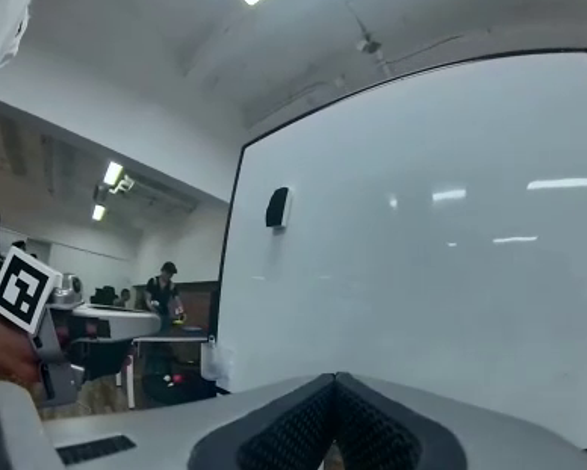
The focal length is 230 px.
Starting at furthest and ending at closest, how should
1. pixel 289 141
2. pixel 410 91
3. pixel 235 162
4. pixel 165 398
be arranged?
1. pixel 235 162
2. pixel 165 398
3. pixel 289 141
4. pixel 410 91

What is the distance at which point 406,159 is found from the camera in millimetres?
452

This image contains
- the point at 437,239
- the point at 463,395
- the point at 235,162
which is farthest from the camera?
the point at 235,162

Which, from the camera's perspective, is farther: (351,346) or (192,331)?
(192,331)

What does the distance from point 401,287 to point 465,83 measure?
20.33 inches

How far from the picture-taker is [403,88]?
0.532 meters

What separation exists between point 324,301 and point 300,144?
0.494m

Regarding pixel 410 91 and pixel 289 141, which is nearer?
pixel 410 91

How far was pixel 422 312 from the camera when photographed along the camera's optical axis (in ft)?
1.071

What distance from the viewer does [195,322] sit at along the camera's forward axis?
116.36 inches

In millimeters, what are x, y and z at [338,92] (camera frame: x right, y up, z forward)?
(401, 1448, 2132)

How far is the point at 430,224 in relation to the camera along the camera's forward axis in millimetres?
371

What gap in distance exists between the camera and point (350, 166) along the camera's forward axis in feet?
1.818

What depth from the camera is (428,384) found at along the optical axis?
0.275m

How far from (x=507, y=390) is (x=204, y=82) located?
3.107 metres

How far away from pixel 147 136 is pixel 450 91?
230.9cm

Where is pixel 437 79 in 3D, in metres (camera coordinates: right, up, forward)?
(0.349, 0.417, 0.465)

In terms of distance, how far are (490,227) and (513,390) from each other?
0.860 feet

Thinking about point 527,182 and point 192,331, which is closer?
point 527,182

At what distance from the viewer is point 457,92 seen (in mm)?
415

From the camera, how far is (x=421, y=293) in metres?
0.340

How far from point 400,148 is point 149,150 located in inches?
86.07

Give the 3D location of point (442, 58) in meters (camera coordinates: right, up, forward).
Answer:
(1.195, 1.591, 1.485)
